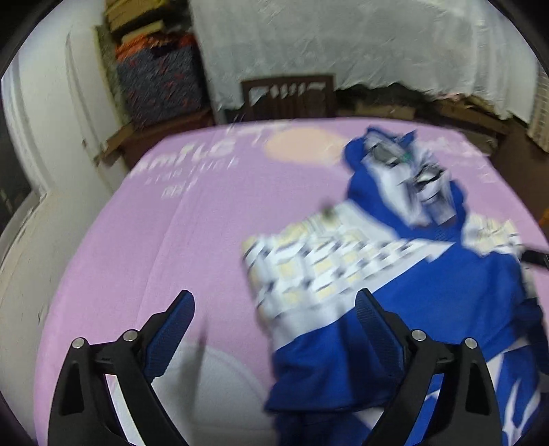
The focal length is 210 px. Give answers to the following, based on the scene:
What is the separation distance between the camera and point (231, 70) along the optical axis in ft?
2.334

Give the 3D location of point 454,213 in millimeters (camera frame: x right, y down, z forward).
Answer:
(211, -23, 182)

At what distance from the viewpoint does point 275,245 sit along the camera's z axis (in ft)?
0.622

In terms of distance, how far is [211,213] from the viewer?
10.29 inches

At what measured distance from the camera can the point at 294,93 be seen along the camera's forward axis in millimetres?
751

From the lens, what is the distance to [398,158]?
26.4 centimetres

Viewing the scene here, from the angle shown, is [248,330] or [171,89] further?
[171,89]

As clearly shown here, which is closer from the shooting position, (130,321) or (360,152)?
(130,321)

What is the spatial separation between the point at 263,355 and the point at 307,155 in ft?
1.004

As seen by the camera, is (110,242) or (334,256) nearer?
(334,256)

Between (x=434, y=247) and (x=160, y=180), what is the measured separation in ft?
1.399

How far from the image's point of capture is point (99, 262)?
21.9 cm

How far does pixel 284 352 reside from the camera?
11.6 cm

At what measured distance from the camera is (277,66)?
0.705 meters

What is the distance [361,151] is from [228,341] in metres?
0.323

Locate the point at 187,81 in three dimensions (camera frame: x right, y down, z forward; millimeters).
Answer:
(-485, -837, 862)

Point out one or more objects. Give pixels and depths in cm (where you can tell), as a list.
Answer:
- dark wooden chair (288, 98): 76.1 cm
- cream-and-white checked panel (326, 266): 17.5 cm
- pink-lilac printed sheet (144, 240): 24.0 cm
- white draped cloth (343, 45)

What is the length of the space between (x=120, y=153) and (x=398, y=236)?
1467mm
